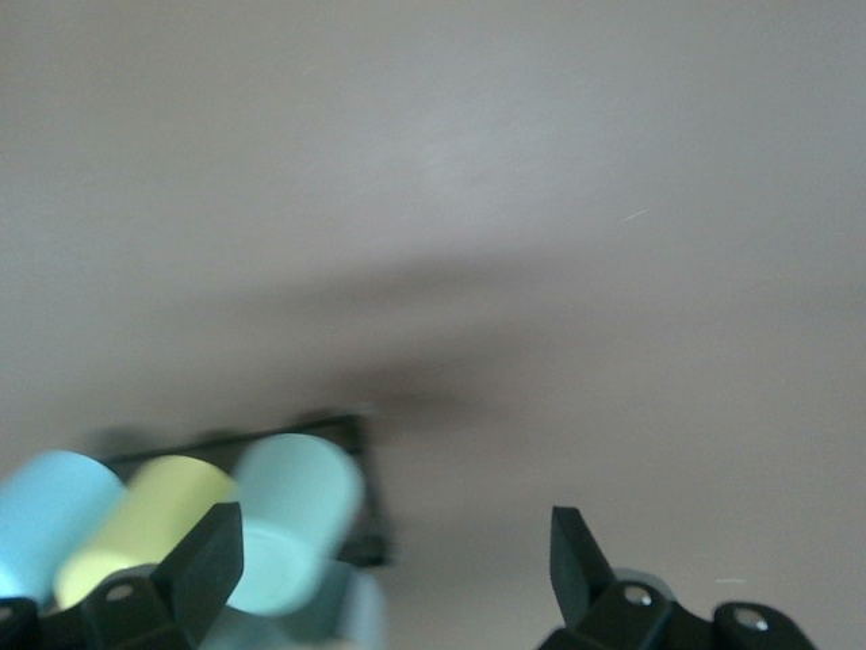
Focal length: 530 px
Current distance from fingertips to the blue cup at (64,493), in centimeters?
approx. 26.4cm
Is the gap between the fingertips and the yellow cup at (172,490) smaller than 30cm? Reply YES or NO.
YES
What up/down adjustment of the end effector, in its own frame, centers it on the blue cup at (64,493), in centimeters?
5.8cm down
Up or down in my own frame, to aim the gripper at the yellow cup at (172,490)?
down
